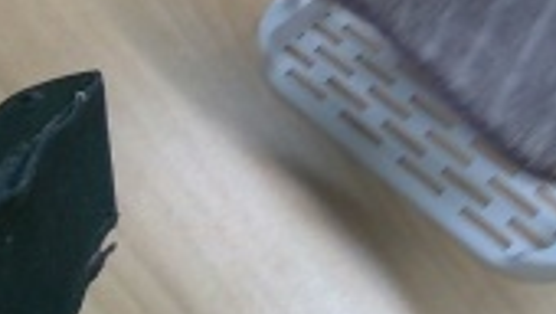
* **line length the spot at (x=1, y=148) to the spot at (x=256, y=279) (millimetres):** 198
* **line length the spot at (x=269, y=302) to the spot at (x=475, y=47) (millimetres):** 127
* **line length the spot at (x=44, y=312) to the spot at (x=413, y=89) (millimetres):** 240
